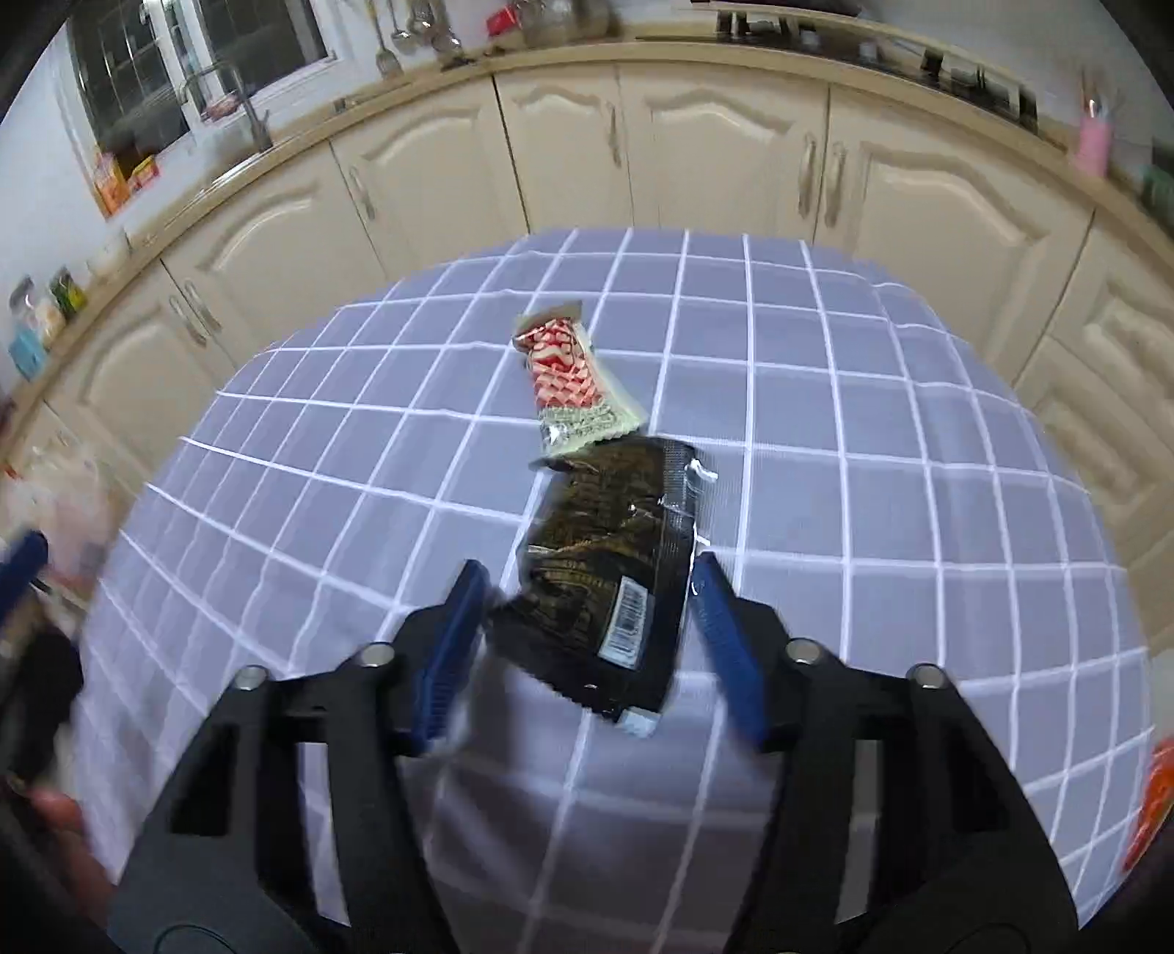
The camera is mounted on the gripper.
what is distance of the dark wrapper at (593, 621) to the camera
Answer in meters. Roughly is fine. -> Close to 0.11 meters.
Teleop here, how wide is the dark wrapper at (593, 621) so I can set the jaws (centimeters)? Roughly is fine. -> I'd put it at 5 centimeters.
